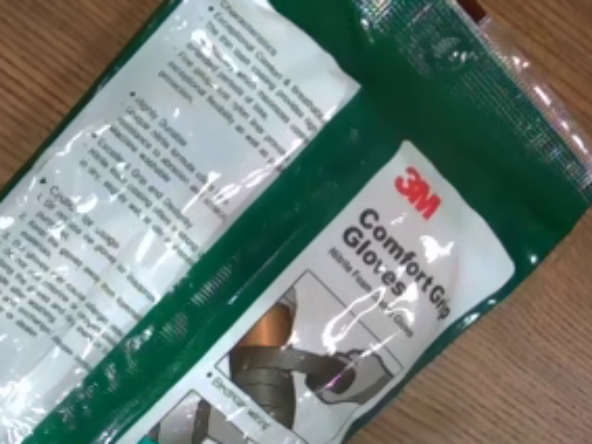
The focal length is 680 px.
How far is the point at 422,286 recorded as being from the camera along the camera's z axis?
0.683 feet

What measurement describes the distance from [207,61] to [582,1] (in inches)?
4.86

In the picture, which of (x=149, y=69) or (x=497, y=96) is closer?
(x=149, y=69)

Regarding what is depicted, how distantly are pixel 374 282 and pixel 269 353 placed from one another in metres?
0.04

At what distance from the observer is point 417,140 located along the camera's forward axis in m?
0.20

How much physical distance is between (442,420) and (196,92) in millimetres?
140

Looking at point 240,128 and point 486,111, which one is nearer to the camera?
point 240,128

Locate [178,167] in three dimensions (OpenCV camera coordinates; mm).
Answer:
(-33, -15, 186)

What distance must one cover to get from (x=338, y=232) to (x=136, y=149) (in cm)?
6.2

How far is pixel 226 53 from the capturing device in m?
0.19

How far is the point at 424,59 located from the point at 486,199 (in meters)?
0.05

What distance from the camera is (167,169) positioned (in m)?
0.19

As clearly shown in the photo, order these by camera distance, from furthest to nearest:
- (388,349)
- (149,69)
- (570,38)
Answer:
(570,38), (388,349), (149,69)

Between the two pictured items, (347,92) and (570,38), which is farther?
(570,38)

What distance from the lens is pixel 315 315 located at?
0.20 metres

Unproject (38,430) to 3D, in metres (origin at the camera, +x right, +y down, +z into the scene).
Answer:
(-0.074, 0.060, 0.185)

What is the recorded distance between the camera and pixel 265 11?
0.19 meters

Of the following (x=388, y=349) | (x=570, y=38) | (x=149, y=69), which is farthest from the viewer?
(x=570, y=38)

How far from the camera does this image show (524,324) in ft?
0.79

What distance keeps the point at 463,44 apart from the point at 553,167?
0.162ft

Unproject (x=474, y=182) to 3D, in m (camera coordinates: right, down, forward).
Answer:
(0.053, -0.011, 0.212)

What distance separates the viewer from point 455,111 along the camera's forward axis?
0.21 meters

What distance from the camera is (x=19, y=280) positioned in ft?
0.59
